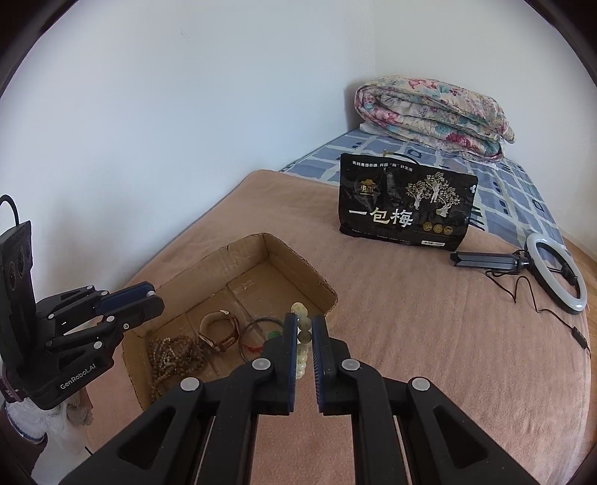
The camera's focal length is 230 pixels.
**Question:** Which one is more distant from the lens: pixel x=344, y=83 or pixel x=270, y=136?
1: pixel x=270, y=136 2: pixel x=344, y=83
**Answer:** 2

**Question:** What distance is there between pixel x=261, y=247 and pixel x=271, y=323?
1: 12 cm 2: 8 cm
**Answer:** 1

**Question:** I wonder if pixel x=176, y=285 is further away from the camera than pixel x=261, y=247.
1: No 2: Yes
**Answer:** 1

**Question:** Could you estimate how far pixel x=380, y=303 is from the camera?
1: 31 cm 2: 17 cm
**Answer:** 1

